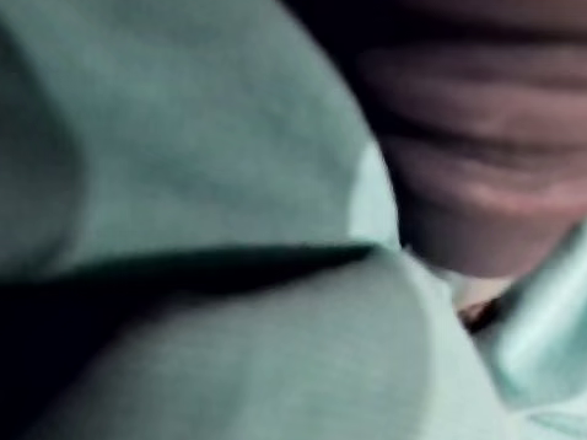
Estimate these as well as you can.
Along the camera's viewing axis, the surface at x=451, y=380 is 5.3 centimeters out.
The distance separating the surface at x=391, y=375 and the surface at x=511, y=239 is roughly 3.2 centimeters.
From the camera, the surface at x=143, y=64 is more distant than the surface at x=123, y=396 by 2.0 centimeters.
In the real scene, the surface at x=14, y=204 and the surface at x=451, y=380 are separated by 6.2 centimeters, point to point.
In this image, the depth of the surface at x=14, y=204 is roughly 4.7 centimeters.
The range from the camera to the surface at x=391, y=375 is 4.9 centimeters.
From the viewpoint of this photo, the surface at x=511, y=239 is 6.1 centimeters away.
